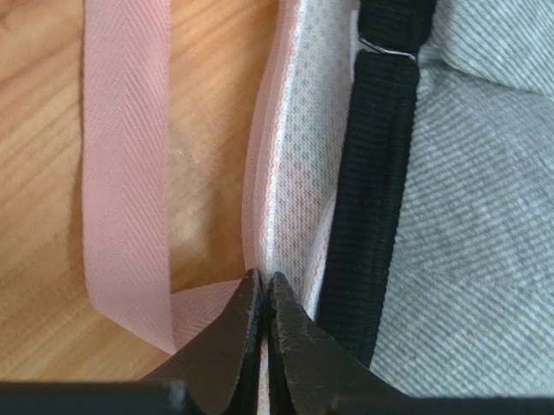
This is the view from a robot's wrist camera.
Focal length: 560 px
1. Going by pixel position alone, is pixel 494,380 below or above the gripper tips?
below
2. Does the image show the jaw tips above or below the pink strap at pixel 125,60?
below
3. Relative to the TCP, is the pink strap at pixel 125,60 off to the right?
nope
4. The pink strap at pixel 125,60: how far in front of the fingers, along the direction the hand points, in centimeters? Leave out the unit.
3.6
